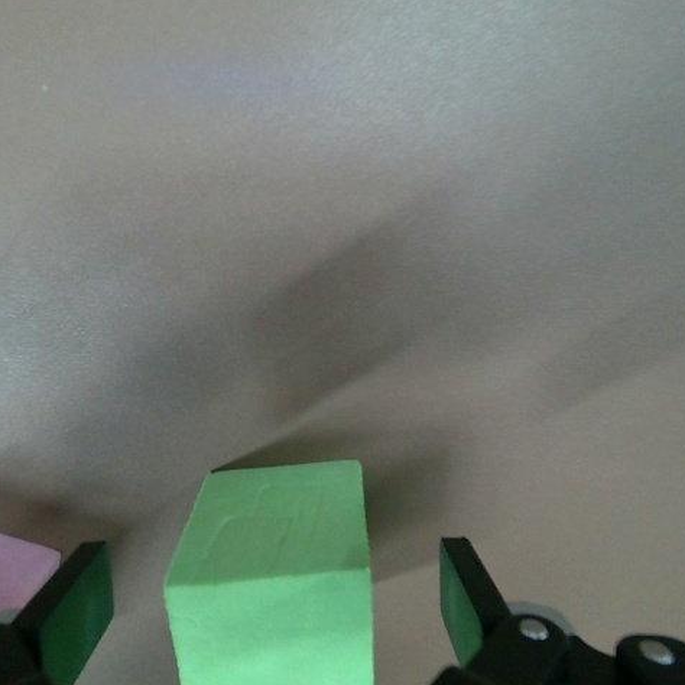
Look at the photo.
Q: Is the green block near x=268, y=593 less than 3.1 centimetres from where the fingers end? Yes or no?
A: Yes.
